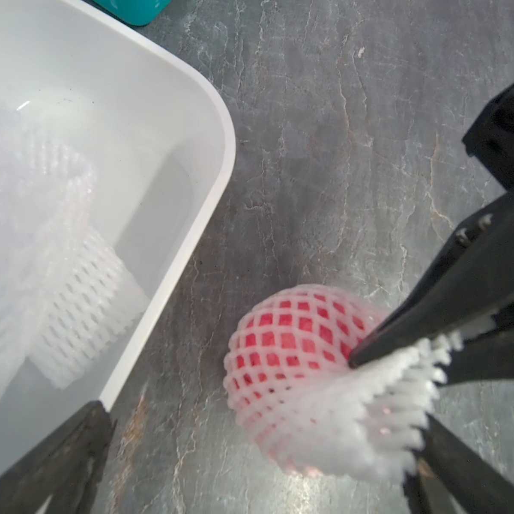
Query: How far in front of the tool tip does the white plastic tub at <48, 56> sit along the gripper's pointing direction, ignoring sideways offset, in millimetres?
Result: 143 millimetres.
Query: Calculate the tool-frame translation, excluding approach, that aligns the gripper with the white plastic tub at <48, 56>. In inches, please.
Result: Left by 4.7 inches, up by 4.3 inches.
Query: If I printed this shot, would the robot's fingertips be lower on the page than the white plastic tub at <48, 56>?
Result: Yes.
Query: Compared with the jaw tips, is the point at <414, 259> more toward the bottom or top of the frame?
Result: Top.
